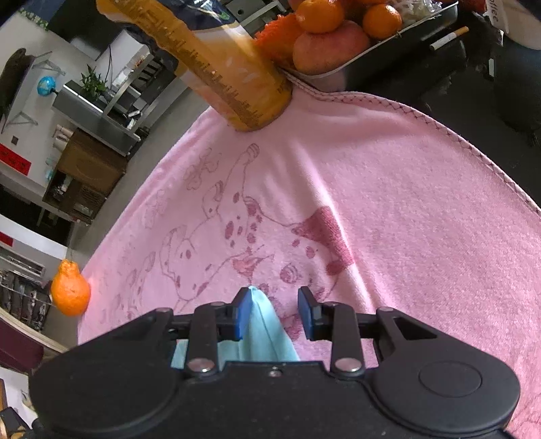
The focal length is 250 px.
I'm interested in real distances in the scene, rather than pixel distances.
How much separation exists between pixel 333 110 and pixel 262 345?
0.204 meters

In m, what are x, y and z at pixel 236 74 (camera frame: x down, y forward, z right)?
(-0.156, 0.209, -0.039)

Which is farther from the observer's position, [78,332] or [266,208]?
[78,332]

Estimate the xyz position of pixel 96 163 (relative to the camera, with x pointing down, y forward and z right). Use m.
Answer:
(-0.587, 1.658, -1.498)

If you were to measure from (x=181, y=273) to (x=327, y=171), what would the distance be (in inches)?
7.00

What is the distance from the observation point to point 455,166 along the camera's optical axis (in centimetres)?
13.5

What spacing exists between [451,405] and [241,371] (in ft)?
0.168

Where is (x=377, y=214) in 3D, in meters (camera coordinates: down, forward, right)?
(-0.013, 0.158, 0.067)

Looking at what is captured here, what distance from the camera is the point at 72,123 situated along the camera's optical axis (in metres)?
1.420

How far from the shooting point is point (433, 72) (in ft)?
0.550

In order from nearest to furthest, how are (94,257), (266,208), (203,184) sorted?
(266,208) < (203,184) < (94,257)

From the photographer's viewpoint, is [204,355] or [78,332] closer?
[204,355]

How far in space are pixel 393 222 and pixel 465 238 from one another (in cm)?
4.9

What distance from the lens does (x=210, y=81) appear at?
20.9cm

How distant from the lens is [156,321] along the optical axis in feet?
0.256

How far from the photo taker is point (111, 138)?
1700 millimetres

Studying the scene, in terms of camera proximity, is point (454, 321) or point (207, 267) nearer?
point (454, 321)

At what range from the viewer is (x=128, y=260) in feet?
1.121

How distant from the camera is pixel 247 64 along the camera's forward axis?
20.7 cm

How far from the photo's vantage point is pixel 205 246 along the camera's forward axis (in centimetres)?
24.4

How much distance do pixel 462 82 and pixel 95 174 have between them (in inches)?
92.64

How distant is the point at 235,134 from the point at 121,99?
2.024m

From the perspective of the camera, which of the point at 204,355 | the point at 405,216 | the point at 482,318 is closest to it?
the point at 204,355
